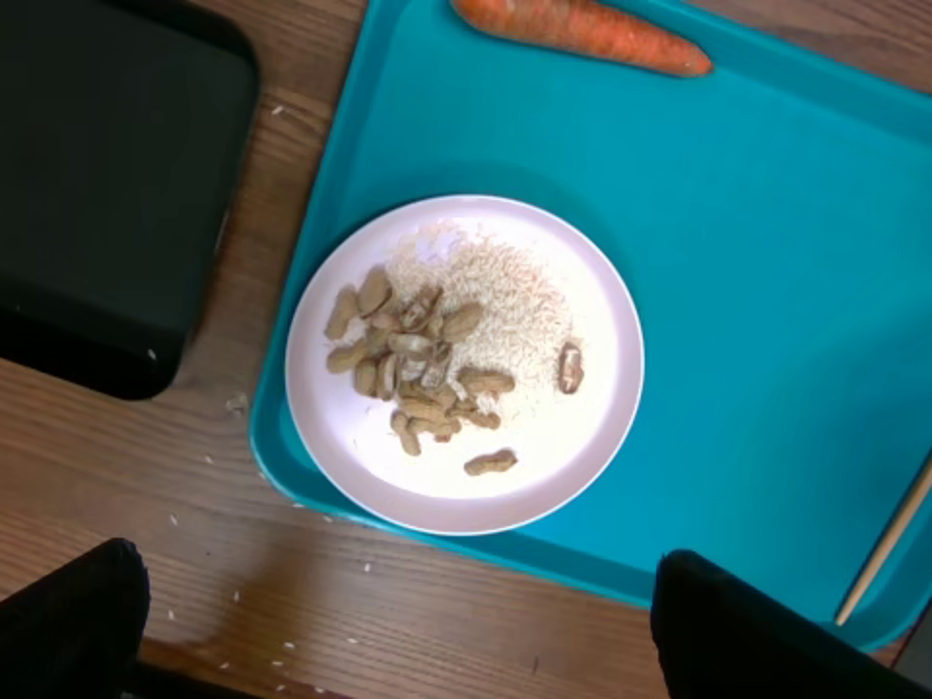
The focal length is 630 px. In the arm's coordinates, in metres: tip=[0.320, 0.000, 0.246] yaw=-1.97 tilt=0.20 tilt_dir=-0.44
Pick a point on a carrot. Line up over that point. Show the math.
Carrot: pixel (583, 28)
Spot straight below the gripper: (397, 298)
Error right in the image ≈ 0.082 m
Error up in the image ≈ 0.127 m
Image right, in the arm's axes = (cos(yaw), sin(yaw)) = (cos(-1.97), sin(-1.97)) = (-0.389, -0.921)
Image up, in the arm's axes = (-sin(yaw), cos(yaw)) = (0.921, -0.389)
Move = error right * image right + error up * image up = 0.082 * (-0.389, -0.921) + 0.127 * (0.921, -0.389) = (0.085, -0.125) m
Target = tip + move = (0.320, 0.000) + (0.085, -0.125) = (0.405, -0.125) m
Length of the move = sqrt(0.085^2 + (-0.125)^2) = 0.151 m
Lined up to begin with (within 0.02 m)? 0.151 >= 0.02, so no
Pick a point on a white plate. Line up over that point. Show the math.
White plate: pixel (435, 505)
Spot straight below the gripper: (397, 298)
Error right in the image ≈ 0.023 m
Error up in the image ≈ -0.121 m
Image right, in the arm's axes = (cos(yaw), sin(yaw)) = (cos(-1.97), sin(-1.97)) = (-0.389, -0.921)
Image up, in the arm's axes = (-sin(yaw), cos(yaw)) = (0.921, -0.389)
Move = error right * image right + error up * image up = 0.023 * (-0.389, -0.921) + (-0.121) * (0.921, -0.389) = (-0.120, 0.026) m
Target = tip + move = (0.320, 0.000) + (-0.120, 0.026) = (0.200, 0.026) m
Length of the move = sqrt((-0.120)^2 + 0.026^2) = 0.123 m
Lined up to begin with (within 0.02 m)? 0.123 >= 0.02, so no
